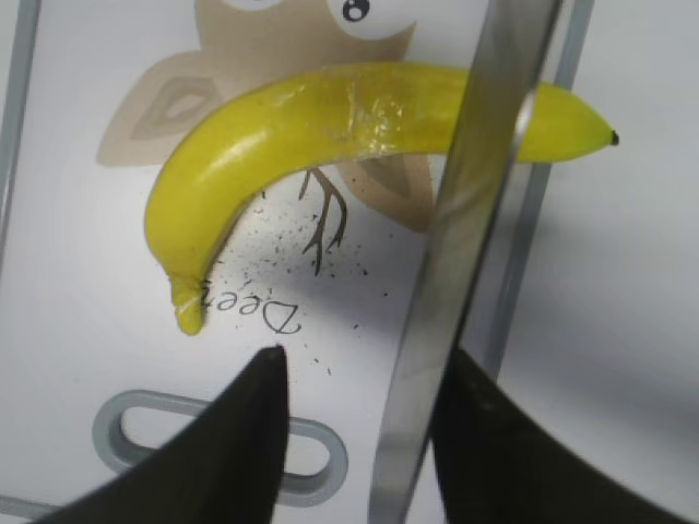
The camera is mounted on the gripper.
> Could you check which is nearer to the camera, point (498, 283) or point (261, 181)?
point (261, 181)
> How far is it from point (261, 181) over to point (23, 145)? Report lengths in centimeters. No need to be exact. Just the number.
11
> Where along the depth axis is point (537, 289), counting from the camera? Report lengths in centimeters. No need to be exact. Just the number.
24
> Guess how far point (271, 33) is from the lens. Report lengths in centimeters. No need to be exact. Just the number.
22
